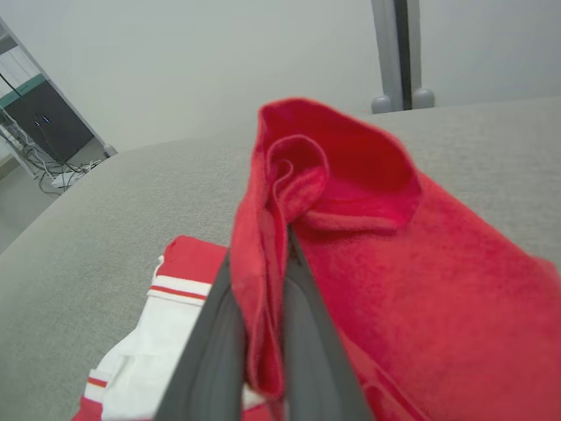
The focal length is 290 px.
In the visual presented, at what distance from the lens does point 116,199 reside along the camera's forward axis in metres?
0.405

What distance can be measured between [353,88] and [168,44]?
0.446 m

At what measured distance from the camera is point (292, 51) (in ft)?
1.920

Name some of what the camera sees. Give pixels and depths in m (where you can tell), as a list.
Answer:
- red hem (340, 193)
- white collar (152, 345): 0.188 m

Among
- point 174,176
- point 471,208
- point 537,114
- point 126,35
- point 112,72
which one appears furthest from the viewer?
point 112,72

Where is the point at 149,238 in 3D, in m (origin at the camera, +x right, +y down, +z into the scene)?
(-0.139, 0.030, 0.300)

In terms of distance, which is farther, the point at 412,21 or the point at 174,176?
the point at 412,21

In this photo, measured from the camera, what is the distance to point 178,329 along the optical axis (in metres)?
0.192

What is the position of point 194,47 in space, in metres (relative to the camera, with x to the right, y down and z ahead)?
(-0.198, -0.378, 0.646)

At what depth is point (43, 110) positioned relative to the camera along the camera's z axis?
4.214 ft

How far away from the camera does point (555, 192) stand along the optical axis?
192 mm

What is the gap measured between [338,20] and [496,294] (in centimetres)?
54.2

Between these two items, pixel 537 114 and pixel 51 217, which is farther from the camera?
pixel 51 217

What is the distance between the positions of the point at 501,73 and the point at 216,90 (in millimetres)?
593

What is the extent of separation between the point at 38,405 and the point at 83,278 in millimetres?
118

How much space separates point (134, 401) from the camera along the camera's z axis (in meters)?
0.163

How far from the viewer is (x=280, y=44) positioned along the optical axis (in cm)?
58.4

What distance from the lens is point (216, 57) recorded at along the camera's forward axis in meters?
0.648
